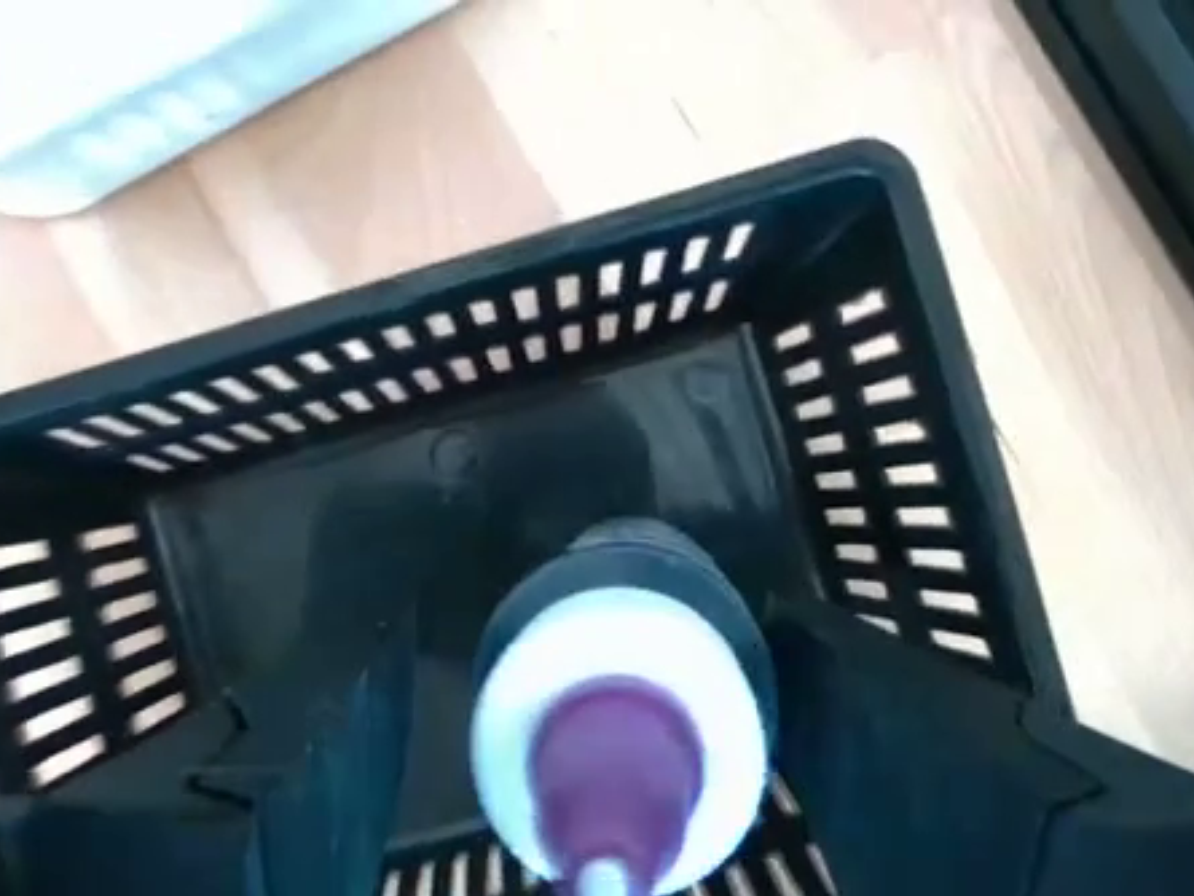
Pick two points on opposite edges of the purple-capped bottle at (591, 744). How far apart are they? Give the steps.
True size: about 3.1 cm
Edges: (492, 819), (754, 623)
Size in pixels = sqrt((754 - 492)^2 + (819 - 623)^2) = 327 px
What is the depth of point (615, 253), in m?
0.127
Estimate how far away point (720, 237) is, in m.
0.132
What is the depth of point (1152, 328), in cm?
17.2
